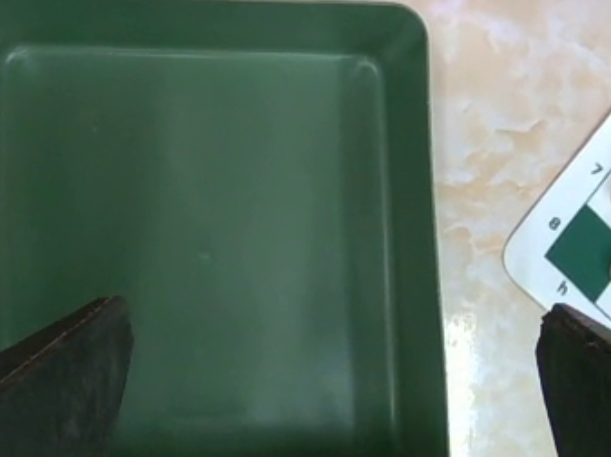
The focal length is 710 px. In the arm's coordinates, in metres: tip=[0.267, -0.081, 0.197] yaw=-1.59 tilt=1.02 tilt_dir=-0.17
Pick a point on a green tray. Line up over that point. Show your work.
Green tray: pixel (216, 162)
Spot straight below the gripper: (242, 323)
Error right in the picture ≈ -0.013 m
Error up in the picture ≈ 0.074 m
Picture right, in the arm's axes = (cos(yaw), sin(yaw)) = (cos(-1.59), sin(-1.59)) = (-0.019, -1.000)
Picture up, in the arm's axes = (-sin(yaw), cos(yaw)) = (1.000, -0.019)
Move = error right × picture right + error up × picture up = -0.013 × (-0.019, -1.000) + 0.074 × (1.000, -0.019) = (0.074, 0.012) m
Target = tip + move = (0.267, -0.081) + (0.074, 0.012) = (0.341, -0.069) m
Distance to move = √(0.074² + 0.012²) = 0.075 m
Already lined up (within 0.02 m)? 0.075 ≥ 0.02, so no
